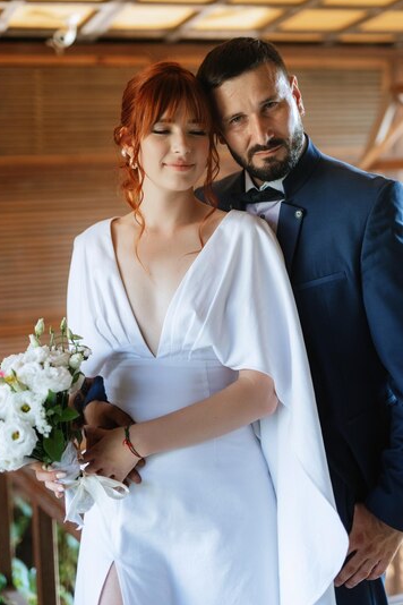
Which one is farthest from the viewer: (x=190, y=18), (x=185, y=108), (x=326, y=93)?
(x=326, y=93)

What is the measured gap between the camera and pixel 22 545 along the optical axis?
6.73 meters

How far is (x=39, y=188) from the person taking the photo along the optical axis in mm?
7425

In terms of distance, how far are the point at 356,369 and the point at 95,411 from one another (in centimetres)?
54

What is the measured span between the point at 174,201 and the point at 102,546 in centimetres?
72

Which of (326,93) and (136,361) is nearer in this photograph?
(136,361)

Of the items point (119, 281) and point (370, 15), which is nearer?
point (119, 281)

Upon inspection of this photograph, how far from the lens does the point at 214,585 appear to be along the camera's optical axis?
1.78 meters

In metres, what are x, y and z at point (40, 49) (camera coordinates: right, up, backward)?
(-1.27, 1.99, -7.14)

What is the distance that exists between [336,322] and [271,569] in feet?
1.70

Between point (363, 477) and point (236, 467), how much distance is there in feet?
0.93

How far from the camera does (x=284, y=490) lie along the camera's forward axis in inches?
71.4

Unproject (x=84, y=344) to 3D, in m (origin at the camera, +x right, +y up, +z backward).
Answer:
(-0.25, -0.09, -1.93)

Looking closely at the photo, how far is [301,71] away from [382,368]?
6508mm

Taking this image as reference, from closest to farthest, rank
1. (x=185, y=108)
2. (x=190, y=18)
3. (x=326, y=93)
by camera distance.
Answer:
(x=185, y=108) → (x=190, y=18) → (x=326, y=93)

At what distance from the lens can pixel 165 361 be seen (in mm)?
1836

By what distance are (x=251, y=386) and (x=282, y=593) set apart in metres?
0.43

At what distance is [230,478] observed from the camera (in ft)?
5.91

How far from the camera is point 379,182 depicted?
5.88 ft

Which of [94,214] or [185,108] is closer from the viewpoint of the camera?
[185,108]

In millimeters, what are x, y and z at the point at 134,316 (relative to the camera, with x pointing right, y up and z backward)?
(-136, -29, -1831)

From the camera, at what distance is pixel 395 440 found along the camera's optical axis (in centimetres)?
182

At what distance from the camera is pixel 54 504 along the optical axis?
2.85m
